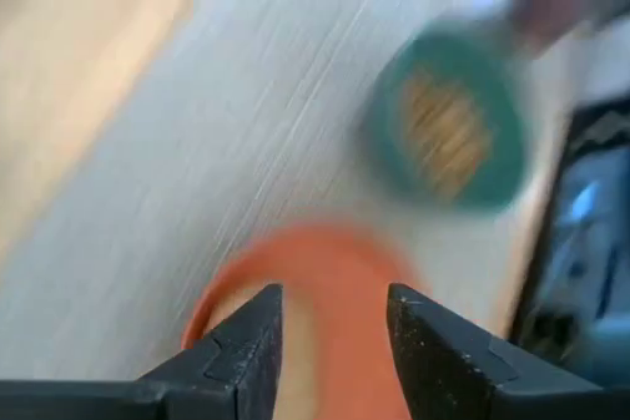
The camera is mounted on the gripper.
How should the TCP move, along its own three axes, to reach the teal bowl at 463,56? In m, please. right 0.128 meters, up 0.076 meters and forward 0.268 meters
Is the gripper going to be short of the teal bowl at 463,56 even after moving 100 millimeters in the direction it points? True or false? true
